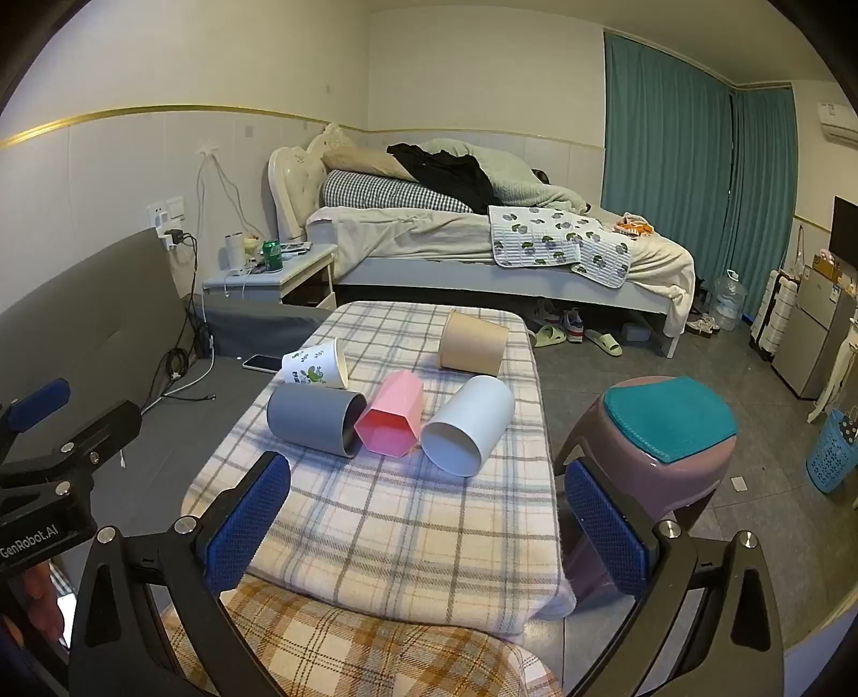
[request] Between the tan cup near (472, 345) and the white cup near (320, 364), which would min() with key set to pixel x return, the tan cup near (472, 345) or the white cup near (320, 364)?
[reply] the white cup
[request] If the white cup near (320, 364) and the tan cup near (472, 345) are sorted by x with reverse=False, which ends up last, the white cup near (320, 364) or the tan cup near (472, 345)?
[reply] the tan cup
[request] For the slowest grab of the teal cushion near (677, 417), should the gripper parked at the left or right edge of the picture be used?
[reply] left
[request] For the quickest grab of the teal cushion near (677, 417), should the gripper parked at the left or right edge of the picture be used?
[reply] right
